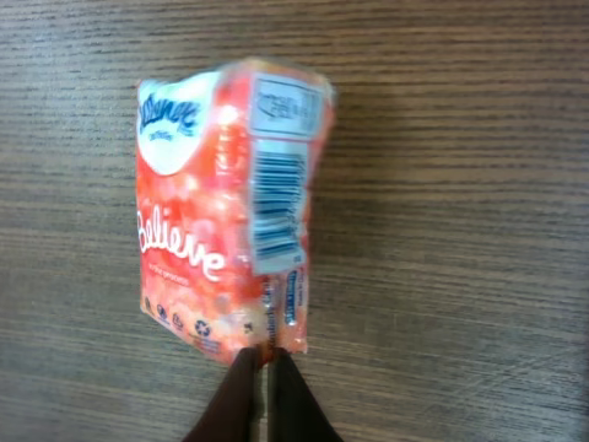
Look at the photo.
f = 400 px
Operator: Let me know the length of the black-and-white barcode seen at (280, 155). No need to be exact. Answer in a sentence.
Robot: The estimated length of the black-and-white barcode seen at (280, 155) is 0.03 metres.
